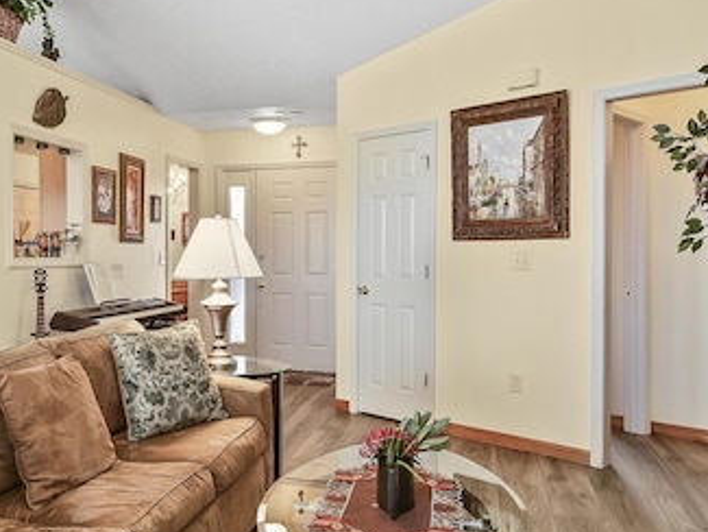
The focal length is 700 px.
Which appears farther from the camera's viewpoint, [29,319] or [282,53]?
[282,53]

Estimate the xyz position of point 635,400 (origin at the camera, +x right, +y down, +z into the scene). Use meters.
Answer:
(1.75, 0.86, 4.68)

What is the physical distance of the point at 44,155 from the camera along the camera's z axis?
4537 mm

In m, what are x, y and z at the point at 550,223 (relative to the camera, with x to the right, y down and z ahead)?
(1.09, -0.24, 4.17)

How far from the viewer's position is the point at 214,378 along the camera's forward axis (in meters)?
3.03

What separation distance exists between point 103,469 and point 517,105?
126 inches

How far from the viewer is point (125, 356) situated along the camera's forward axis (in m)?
2.63

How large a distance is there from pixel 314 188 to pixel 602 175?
338 cm

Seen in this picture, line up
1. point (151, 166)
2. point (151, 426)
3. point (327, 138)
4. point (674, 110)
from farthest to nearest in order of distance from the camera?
point (327, 138) → point (151, 166) → point (674, 110) → point (151, 426)

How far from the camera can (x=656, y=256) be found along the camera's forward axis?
4681mm

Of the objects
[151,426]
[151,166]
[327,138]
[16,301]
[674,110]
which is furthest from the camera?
[327,138]

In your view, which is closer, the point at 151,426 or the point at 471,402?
the point at 151,426

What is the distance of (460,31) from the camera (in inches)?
180

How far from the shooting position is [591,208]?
402 cm

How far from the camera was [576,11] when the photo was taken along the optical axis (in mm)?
4105

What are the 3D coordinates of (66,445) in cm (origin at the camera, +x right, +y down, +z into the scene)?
(-89, 56, 204)

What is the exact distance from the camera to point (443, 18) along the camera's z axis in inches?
180

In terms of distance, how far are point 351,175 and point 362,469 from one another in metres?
3.28

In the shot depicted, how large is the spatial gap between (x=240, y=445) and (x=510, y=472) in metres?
1.85

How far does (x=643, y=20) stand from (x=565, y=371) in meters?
1.90

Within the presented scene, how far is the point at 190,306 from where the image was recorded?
679 cm

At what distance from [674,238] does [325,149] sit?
130 inches
